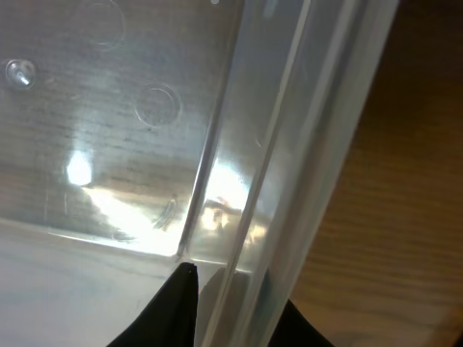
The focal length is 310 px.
### is the container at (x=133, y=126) on the gripper's right side
no

### I need the approach-axis distance from the fingertips to the container. [mm] A rough figure will do.
approx. 71 millimeters

